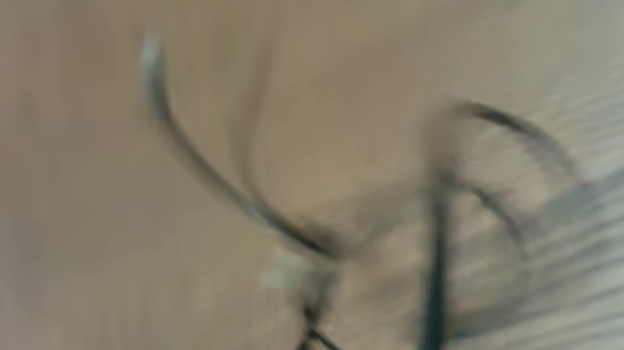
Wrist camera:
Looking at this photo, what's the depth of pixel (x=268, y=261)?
Pixel (x=268, y=261) sits about 0.436 metres away.
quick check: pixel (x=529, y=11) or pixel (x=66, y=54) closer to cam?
That's pixel (x=529, y=11).
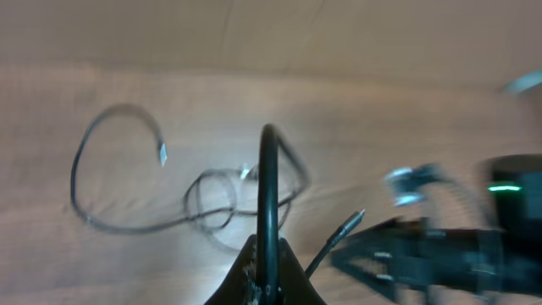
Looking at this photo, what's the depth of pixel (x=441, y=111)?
Pixel (x=441, y=111) sits about 0.703 metres away.
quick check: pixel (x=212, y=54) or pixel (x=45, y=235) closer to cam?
That's pixel (x=45, y=235).
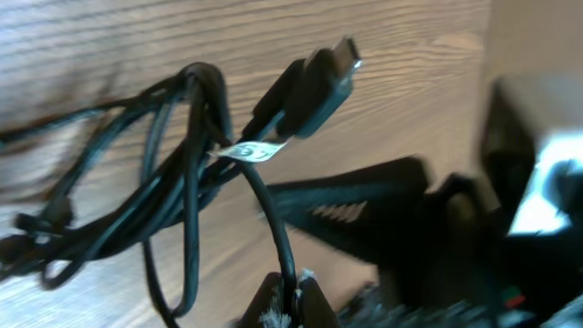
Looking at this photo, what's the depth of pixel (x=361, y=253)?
Pixel (x=361, y=253) sits about 0.200 metres away.
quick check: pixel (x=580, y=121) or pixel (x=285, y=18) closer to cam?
That's pixel (x=580, y=121).
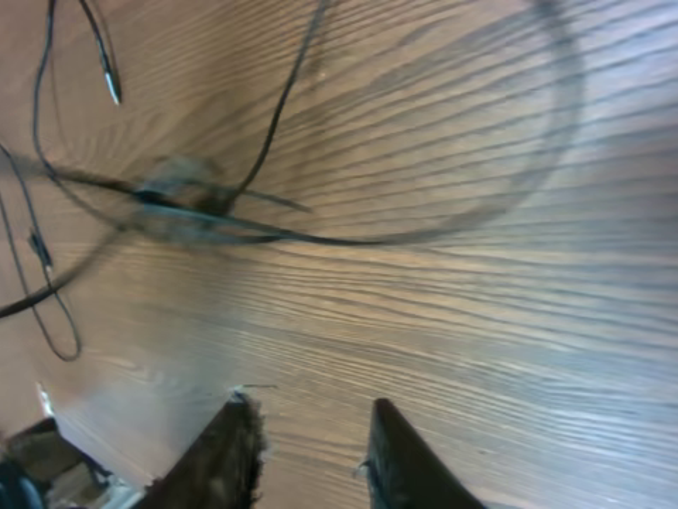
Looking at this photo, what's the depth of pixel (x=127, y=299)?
Pixel (x=127, y=299) sits about 0.540 metres away.
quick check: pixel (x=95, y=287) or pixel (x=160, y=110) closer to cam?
That's pixel (x=160, y=110).
